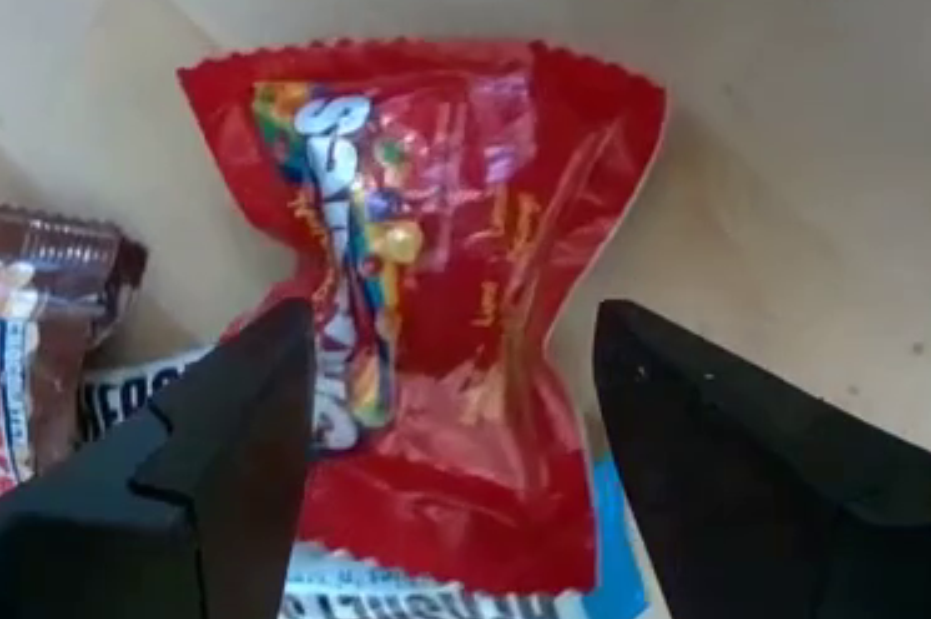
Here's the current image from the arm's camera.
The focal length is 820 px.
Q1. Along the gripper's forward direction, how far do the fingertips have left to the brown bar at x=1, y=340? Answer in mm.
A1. Approximately 23 millimeters.

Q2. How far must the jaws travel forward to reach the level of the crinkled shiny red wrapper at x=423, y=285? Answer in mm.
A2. Approximately 6 millimeters.

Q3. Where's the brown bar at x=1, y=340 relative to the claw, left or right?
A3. Left.

